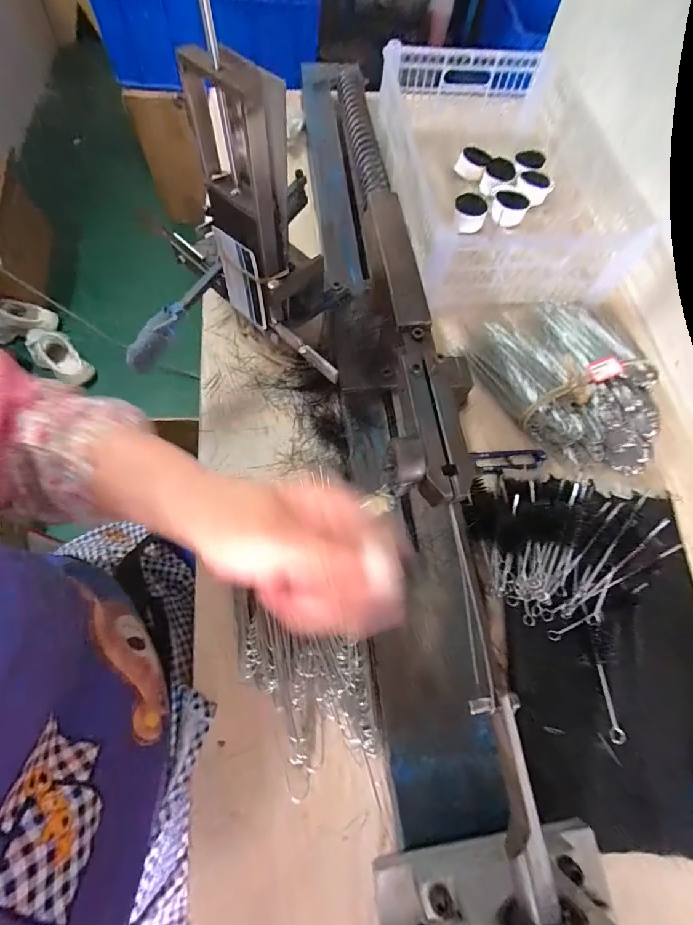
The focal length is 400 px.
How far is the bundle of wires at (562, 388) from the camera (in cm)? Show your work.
Opposite edges: (506, 310), (644, 468)
Real size: about 25.0 cm
Size in pixels = sqrt((644 - 506)^2 + (468 - 310)^2) = 210 px
Distance from the camera = focal length * real size / size in pixels = 400 * 25.0 / 210 = 47.6 cm
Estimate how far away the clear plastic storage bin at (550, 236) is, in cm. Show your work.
Opposite edges: (391, 186), (636, 188)
Real size: about 35.0 cm
Size in pixels = sqrt((636 - 391)^2 + (188 - 186)^2) = 245 px
Distance from the camera = focal length * real size / size in pixels = 400 * 35.0 / 245 = 57.1 cm
